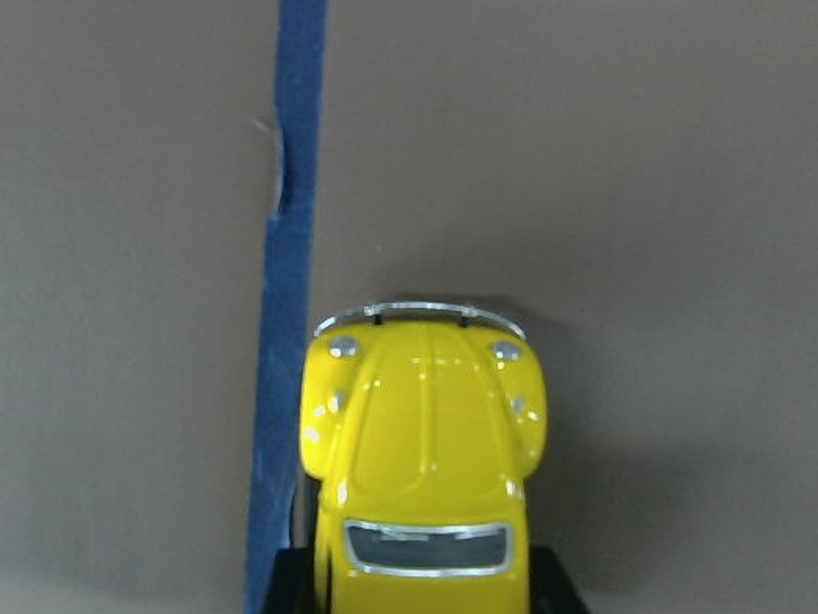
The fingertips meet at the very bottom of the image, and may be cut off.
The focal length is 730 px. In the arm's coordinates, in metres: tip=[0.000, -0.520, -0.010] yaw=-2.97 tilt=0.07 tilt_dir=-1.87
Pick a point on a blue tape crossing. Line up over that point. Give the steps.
Blue tape crossing: pixel (273, 476)
Spot straight below the gripper: (412, 592)
Error right in the image ≈ -0.029 m
Error up in the image ≈ 0.026 m
Image right, in the arm's axes = (cos(yaw), sin(yaw)) = (cos(-2.97), sin(-2.97)) = (-0.985, -0.171)
Image up, in the arm's axes = (-sin(yaw), cos(yaw)) = (0.171, -0.985)
Move = error right · image right + error up · image up = -0.029 · (-0.985, -0.171) + 0.026 · (0.171, -0.985) = (0.033, -0.021) m
Goal = tip + move = (0.000, -0.520) + (0.033, -0.021) = (0.033, -0.541) m
Length of the move = √(0.033² + (-0.021)²) = 0.039 m
Lined up before moving (within 0.02 m)? 0.039 ≥ 0.02, so no
